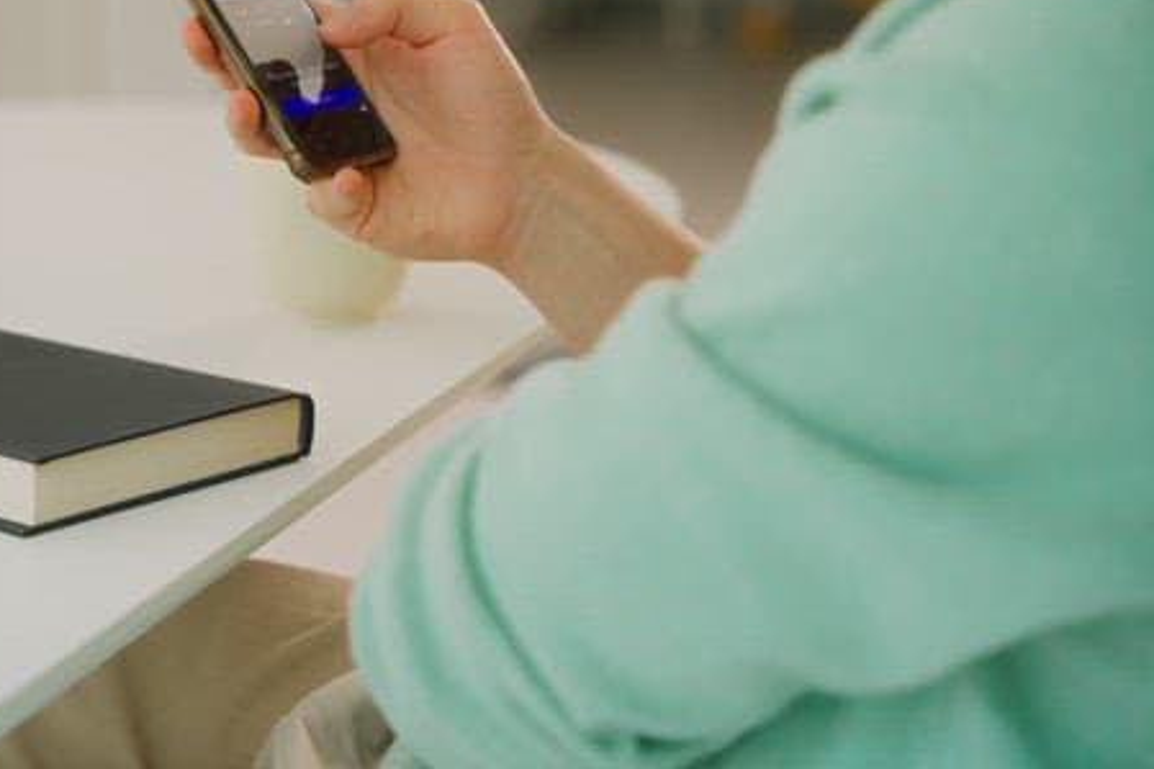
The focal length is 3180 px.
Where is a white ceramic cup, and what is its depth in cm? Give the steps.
Position in the image: (314, 255)
Edge pixels: (248, 163), (376, 317)
Apparent span = √((376 - 248)² + (317 - 163)²) = 200 px
Physical span ≈ 9.1 cm
Depth = focal length · physical span / apparent span = 3180 · 9.1 / 200 = 144.7 cm
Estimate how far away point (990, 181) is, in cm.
90.9
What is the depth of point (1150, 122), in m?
0.91
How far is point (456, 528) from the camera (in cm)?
97.6
